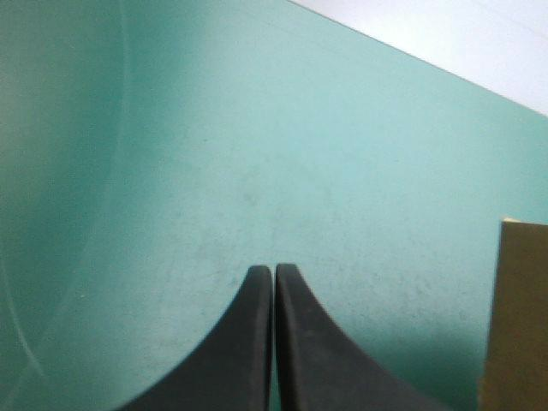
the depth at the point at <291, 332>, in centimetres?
Roughly 8.2 cm.

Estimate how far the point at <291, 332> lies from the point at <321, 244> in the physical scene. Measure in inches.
They're about 12.1 in apart.

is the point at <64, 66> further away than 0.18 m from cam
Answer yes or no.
Yes

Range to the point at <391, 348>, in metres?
Around 0.370 m.

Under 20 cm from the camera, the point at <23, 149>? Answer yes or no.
No

